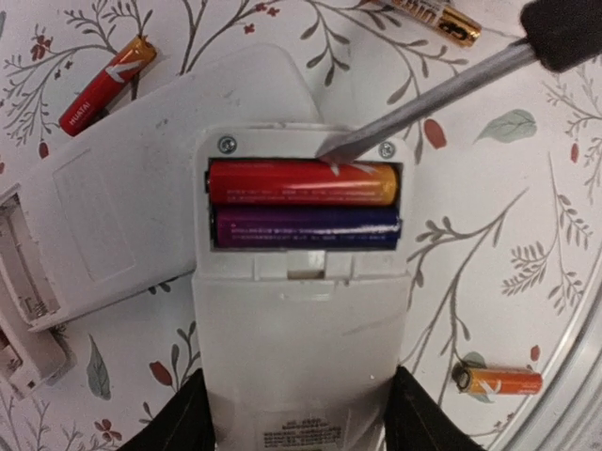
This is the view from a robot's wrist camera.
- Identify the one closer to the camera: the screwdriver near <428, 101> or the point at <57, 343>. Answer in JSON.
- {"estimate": "screwdriver near <428, 101>"}
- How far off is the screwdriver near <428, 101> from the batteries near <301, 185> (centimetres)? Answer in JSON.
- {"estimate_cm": 3.4}
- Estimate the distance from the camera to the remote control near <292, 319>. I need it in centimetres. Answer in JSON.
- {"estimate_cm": 7.8}
